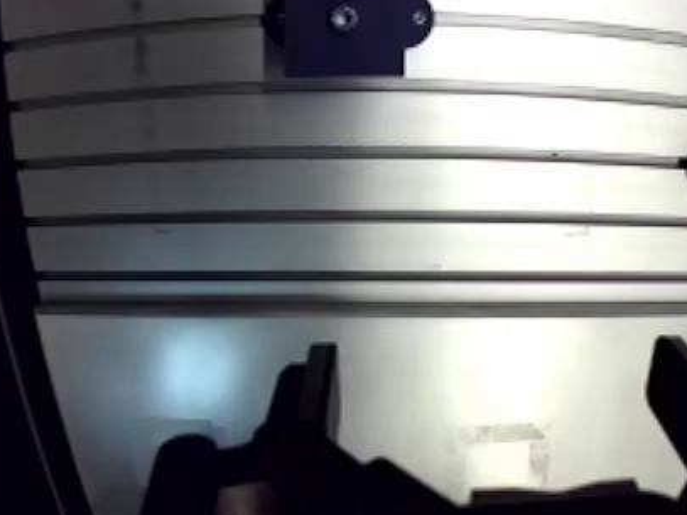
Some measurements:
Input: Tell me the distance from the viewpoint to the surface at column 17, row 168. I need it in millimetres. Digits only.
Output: 493
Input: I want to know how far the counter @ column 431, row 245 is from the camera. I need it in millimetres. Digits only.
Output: 502
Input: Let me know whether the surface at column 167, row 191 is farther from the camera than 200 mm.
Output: yes
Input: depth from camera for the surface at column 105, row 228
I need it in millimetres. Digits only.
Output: 509
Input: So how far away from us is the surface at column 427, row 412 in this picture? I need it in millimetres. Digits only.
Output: 549
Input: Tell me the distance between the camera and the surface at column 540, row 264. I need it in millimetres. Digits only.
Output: 503
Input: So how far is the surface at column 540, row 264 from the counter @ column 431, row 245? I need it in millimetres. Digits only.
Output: 91
